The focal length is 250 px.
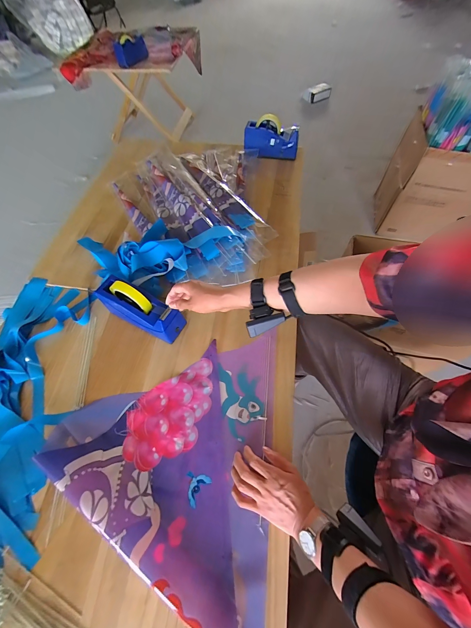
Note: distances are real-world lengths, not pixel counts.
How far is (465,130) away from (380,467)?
135.4 centimetres

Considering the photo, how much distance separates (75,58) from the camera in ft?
5.49

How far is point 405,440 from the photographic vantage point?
404mm

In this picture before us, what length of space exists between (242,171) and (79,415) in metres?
0.92

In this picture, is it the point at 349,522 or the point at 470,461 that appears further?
the point at 349,522

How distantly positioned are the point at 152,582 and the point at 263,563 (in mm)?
179

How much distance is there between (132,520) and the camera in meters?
0.43

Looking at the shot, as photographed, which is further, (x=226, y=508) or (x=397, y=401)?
(x=397, y=401)

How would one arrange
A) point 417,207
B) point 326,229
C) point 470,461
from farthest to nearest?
point 326,229 → point 417,207 → point 470,461

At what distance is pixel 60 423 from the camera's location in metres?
0.53

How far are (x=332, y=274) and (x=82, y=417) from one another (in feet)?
1.90

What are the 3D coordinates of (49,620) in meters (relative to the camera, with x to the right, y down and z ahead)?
(-0.295, 0.487, 0.393)

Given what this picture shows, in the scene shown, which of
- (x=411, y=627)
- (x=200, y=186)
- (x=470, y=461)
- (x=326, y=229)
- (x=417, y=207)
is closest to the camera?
(x=470, y=461)

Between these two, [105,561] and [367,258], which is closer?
[367,258]

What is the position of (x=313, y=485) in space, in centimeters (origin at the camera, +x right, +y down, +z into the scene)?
(28.5, 62.9, 90.6)

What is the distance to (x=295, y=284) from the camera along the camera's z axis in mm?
403

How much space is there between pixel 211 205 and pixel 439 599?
36.64 inches

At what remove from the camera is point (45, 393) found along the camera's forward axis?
572 mm

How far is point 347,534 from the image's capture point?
38.6cm

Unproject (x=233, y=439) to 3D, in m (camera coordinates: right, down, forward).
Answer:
(-0.003, 0.255, 0.503)

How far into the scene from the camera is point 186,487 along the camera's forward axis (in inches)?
18.34

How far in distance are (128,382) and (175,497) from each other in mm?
259

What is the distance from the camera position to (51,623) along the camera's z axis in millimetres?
392
